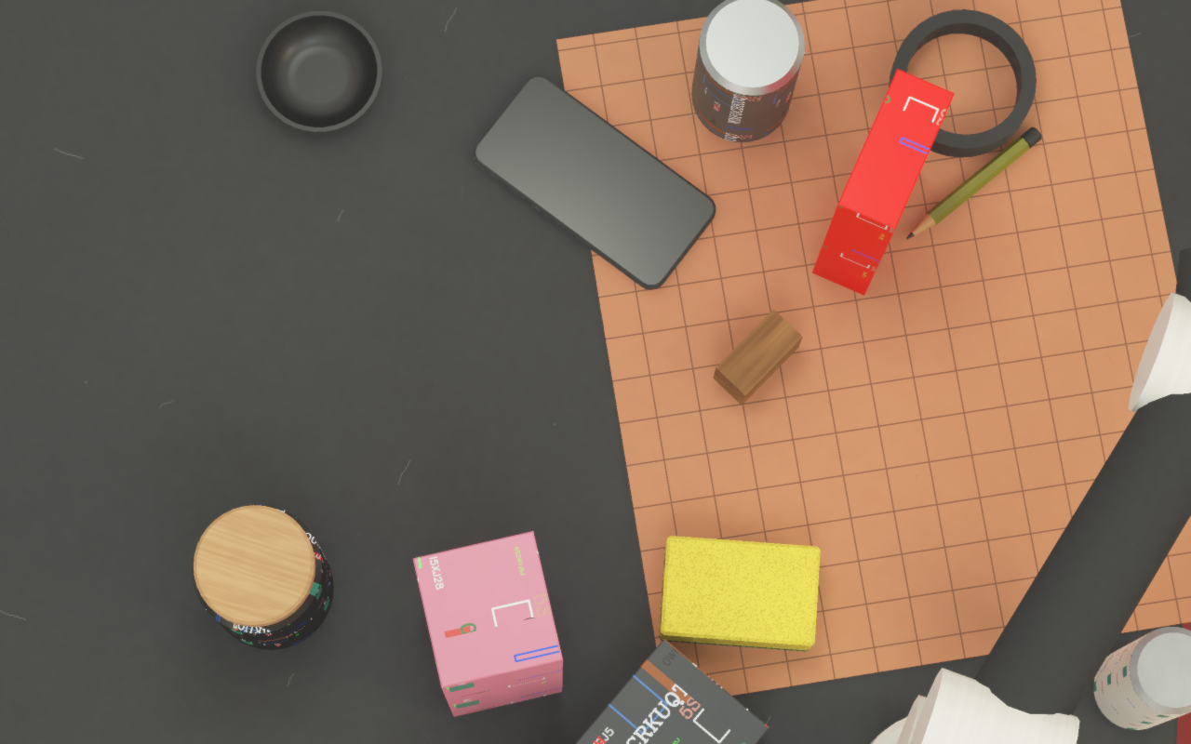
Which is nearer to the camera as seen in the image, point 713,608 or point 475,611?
point 475,611

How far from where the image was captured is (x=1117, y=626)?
1.729 metres

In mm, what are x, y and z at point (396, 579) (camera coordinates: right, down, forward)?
(-128, 134, 1985)

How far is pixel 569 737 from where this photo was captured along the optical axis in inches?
77.47

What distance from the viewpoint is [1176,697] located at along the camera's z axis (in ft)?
6.048

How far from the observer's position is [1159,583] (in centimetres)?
198.9

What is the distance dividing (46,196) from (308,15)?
8.25 inches

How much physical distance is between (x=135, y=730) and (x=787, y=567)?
16.86 inches

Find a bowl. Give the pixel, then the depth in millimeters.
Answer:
[318,71], 2044 millimeters

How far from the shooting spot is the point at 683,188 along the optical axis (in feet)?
6.645

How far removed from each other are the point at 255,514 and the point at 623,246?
321 mm

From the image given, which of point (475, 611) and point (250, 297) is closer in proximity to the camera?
point (475, 611)

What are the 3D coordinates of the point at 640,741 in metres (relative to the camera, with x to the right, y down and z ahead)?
(0.028, 0.229, 1.909)

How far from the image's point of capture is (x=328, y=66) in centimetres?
204.4

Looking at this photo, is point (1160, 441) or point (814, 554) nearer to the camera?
point (1160, 441)

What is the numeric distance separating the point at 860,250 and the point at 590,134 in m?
0.219

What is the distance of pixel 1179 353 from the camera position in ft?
5.765

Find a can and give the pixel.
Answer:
(1146,680)

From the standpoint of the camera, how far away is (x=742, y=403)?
2001mm
